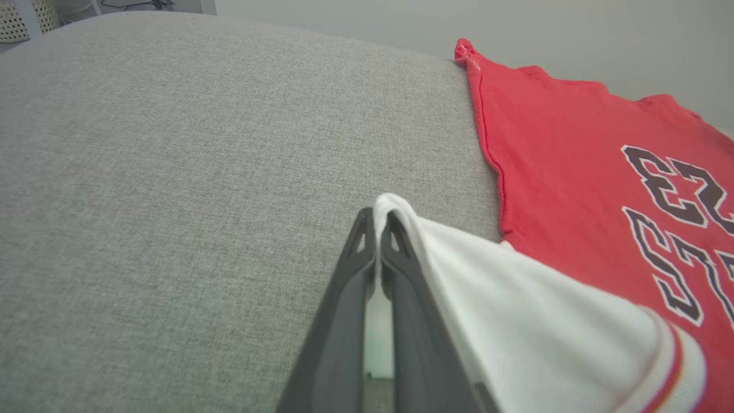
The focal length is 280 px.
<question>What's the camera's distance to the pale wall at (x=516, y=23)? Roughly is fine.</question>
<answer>About 47 centimetres</answer>
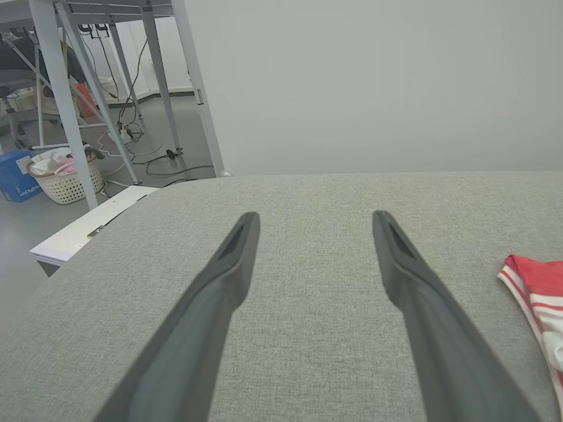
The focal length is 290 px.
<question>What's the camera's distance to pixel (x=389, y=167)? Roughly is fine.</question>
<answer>About 66 centimetres</answer>
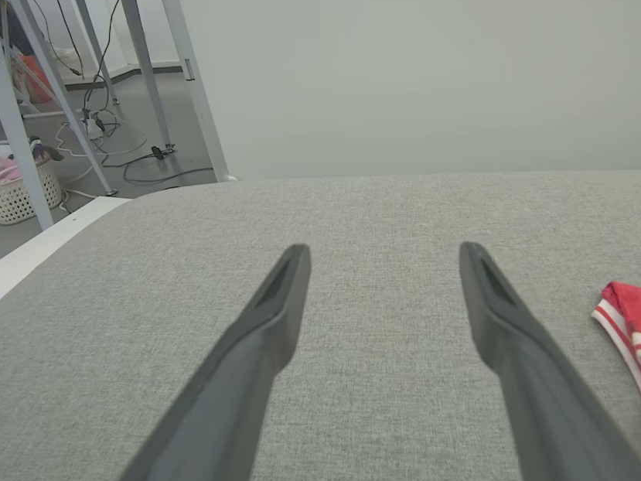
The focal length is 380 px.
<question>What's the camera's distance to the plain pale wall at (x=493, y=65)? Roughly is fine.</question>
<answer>About 52 centimetres</answer>
